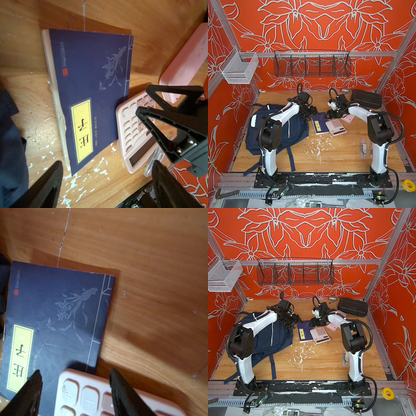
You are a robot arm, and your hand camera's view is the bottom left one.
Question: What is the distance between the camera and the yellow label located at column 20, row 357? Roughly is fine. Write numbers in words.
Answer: one hundred forty-two millimetres

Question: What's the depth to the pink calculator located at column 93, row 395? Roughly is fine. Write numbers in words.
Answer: one hundred twenty-two millimetres

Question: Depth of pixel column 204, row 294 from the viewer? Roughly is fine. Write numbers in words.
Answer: one hundred seventeen millimetres

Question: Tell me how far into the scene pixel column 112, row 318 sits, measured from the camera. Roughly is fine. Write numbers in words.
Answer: one hundred thirty-six millimetres

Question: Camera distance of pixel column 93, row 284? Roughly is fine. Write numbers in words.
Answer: one hundred twenty-seven millimetres

